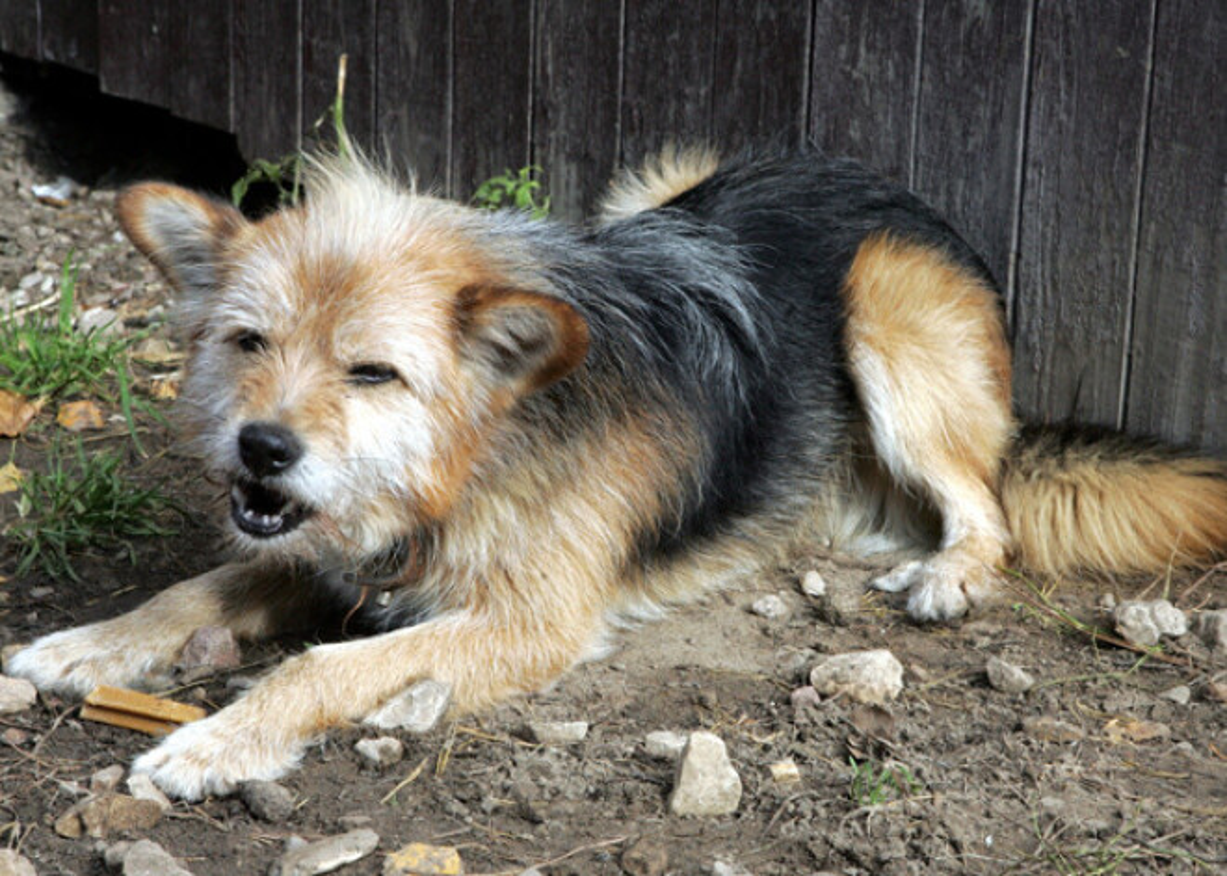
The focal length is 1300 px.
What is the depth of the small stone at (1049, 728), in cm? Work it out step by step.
Endpoints: (1021, 724), (1085, 734)
Actual size ~ 14.4 cm
Size in the image = sqrt((1085 - 1021)**2 + (734 - 724)**2) = 65 px
Depth = focal length * actual size / size in the image = 1300 * 14.4 / 65 = 288.0 cm
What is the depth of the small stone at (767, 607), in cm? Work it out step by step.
Endpoints: (750, 607), (788, 607)
Actual size ~ 11.0 cm
Size in the image = 788 - 750 = 38 px
Depth = focal length * actual size / size in the image = 1300 * 11.0 / 38 = 376.3 cm
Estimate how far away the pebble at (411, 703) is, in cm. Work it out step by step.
Endpoints: (379, 731), (447, 685)
Actual size ~ 19.0 cm
Size in the image = sqrt((447 - 379)**2 + (731 - 685)**2) = 82 px
Depth = focal length * actual size / size in the image = 1300 * 19.0 / 82 = 301.2 cm
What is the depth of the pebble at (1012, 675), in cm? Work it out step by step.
Endpoints: (984, 665), (1032, 686)
Actual size ~ 12.8 cm
Size in the image = sqrt((1032 - 984)**2 + (686 - 665)**2) = 52 px
Depth = focal length * actual size / size in the image = 1300 * 12.8 / 52 = 320.0 cm
